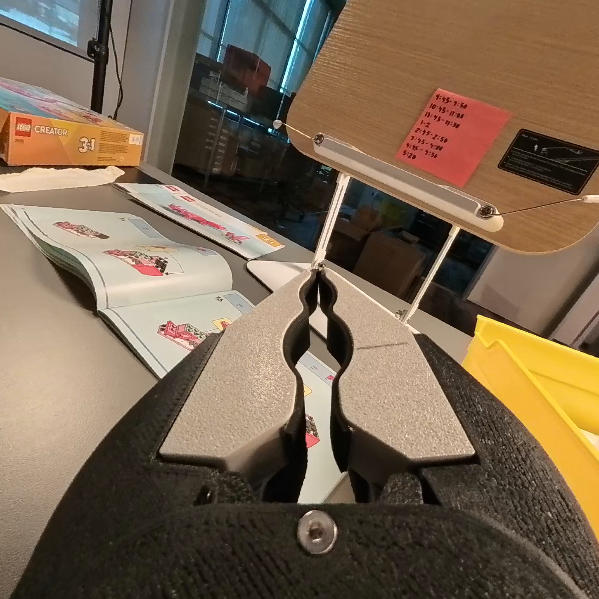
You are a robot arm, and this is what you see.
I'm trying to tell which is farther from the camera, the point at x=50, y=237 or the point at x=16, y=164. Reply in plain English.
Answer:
The point at x=16, y=164, I'd say.
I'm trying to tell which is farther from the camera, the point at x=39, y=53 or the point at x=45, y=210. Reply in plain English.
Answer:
The point at x=39, y=53, I'd say.
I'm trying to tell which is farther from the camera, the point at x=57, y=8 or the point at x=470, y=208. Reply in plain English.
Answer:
The point at x=57, y=8, I'd say.
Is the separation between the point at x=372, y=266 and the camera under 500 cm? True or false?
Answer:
true
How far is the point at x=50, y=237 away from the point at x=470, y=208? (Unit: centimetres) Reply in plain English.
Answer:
Around 36.8 cm.
